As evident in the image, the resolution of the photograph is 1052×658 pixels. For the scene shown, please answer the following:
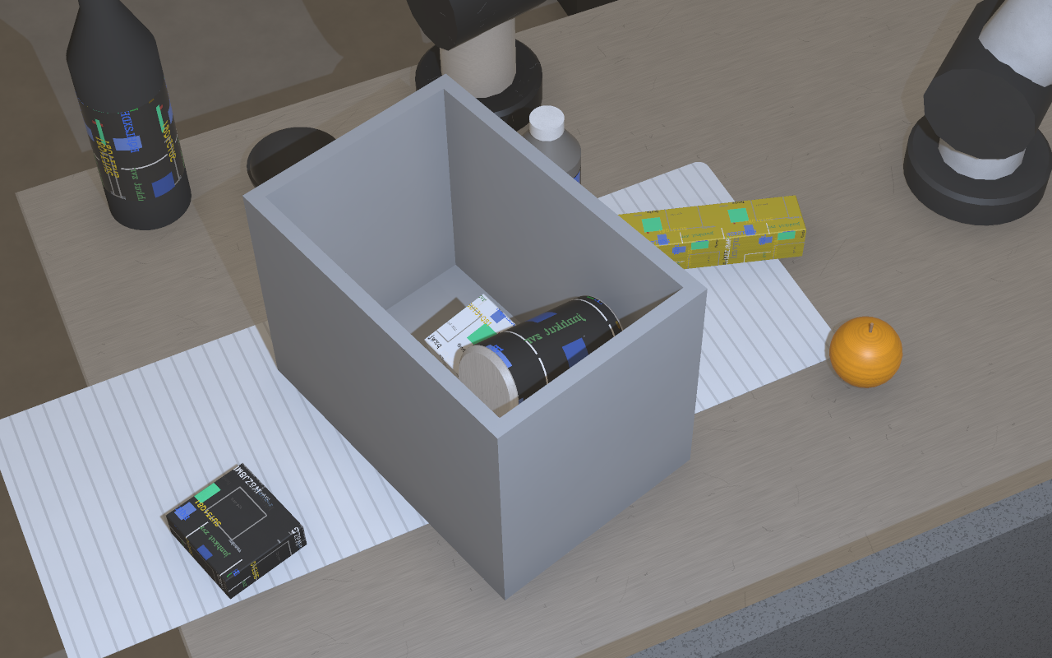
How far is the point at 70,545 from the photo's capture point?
56.68 inches

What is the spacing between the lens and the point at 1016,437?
4.897ft

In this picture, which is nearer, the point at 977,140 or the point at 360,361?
the point at 360,361

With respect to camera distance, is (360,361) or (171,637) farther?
(171,637)

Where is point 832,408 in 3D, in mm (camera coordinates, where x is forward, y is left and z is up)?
(1513, -257, -67)

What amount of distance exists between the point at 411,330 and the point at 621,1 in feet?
1.538

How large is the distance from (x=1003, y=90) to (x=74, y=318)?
0.823 meters

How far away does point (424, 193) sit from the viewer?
1.513 meters

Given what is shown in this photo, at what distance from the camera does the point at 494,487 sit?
128.6cm

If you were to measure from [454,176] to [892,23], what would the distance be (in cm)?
54.6

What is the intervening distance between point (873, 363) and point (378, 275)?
0.422m

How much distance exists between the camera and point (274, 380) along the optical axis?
1.539 meters

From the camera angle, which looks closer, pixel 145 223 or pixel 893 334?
pixel 893 334

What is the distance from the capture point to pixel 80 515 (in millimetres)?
1457

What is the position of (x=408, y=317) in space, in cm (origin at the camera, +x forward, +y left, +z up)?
(157.6, 10.3, 1.0)

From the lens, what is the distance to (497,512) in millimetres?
1308

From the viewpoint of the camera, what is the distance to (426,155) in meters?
1.481
